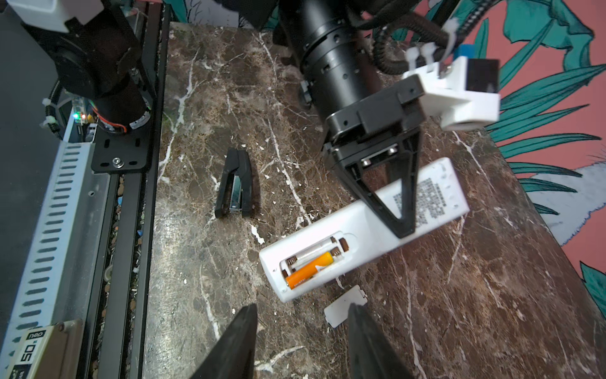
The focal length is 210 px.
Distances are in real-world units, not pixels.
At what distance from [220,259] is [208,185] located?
0.358 ft

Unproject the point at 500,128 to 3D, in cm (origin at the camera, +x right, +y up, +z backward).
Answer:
(49.1, 15.7, -52.1)

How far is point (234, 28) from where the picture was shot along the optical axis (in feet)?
1.638

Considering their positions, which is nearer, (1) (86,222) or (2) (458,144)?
(1) (86,222)

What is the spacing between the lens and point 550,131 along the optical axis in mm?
441

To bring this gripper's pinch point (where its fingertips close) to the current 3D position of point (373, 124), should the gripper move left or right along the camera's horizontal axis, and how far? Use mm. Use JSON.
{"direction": "right", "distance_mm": 48}

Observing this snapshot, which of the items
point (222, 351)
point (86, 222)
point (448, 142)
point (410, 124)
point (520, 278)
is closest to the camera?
point (222, 351)

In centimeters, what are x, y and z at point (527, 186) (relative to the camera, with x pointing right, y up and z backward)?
(51.4, 2.1, -48.1)

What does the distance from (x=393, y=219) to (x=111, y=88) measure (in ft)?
1.152

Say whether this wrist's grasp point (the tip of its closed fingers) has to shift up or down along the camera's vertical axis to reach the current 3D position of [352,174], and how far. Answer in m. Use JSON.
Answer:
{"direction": "up", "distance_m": 0.066}

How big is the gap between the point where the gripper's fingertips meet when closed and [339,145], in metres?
0.112

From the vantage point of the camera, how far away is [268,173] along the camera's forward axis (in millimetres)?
360

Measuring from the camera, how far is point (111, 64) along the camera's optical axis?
248 millimetres

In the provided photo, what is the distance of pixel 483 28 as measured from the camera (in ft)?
1.767

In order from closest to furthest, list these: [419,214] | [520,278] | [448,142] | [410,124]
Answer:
[410,124] < [419,214] < [520,278] < [448,142]

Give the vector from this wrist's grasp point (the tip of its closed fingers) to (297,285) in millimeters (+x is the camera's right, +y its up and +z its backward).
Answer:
(-1, -20, -85)

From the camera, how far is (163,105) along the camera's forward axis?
37.6 centimetres

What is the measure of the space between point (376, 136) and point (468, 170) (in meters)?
0.421

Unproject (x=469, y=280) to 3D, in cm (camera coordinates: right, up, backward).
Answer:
(27.8, -12.9, -34.9)

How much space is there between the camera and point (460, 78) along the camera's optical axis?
16.3cm

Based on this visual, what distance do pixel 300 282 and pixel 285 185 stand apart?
0.646ft

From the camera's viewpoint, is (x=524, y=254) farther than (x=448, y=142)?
No

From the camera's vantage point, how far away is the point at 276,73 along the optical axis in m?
0.462

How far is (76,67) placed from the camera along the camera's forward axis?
22.8cm

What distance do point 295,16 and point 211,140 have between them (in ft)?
0.835

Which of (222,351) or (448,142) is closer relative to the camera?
(222,351)

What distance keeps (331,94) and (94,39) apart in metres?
0.265
